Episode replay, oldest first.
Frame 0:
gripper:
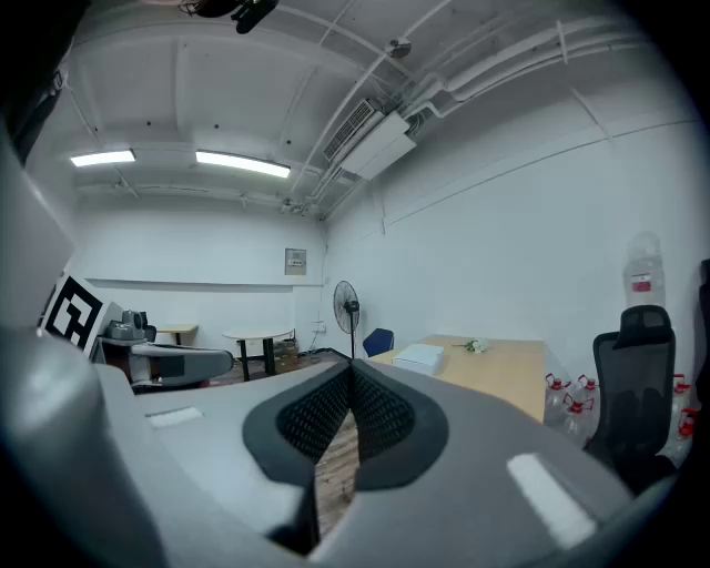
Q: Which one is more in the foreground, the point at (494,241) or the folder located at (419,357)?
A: the folder located at (419,357)
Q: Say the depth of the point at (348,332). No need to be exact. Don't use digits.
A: two hundred forty-one centimetres
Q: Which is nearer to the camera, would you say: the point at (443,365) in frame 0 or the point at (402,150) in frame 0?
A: the point at (443,365) in frame 0
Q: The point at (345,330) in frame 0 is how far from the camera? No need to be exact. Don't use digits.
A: two hundred forty-three centimetres
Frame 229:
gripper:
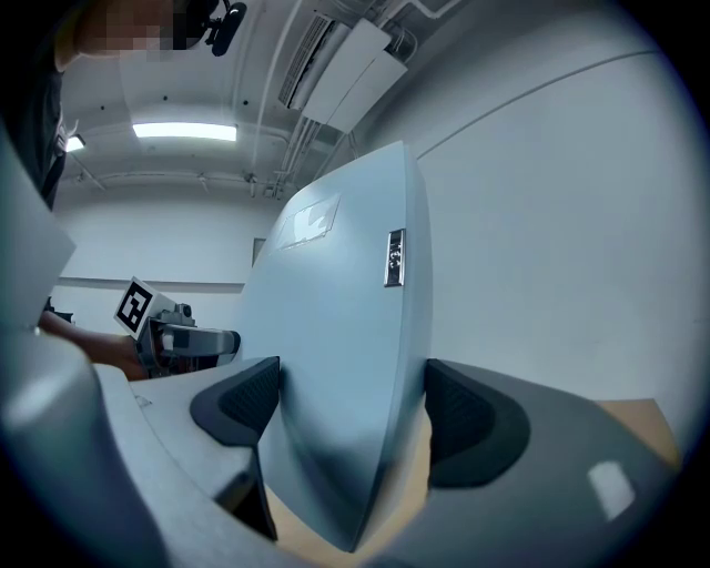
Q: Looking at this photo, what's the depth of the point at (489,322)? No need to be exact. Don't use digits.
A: sixty-three centimetres
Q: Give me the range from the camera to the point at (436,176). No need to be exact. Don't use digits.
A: eighty-six centimetres
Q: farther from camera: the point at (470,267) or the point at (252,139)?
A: the point at (252,139)
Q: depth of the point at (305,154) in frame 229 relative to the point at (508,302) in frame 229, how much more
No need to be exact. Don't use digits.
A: one hundred twenty-nine centimetres
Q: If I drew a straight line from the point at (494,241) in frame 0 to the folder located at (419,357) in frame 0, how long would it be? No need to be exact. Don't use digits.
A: one hundred fourteen centimetres
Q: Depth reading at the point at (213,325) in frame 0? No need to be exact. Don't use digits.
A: two hundred thirty-eight centimetres
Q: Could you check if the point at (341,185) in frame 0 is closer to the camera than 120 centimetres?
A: no
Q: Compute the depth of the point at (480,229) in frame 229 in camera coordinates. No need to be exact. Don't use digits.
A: sixty-seven centimetres
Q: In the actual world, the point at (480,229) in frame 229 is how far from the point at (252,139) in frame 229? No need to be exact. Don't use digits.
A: two hundred sixty centimetres
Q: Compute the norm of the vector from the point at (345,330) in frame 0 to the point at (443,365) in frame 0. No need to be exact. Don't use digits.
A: one hundred seventy-two centimetres
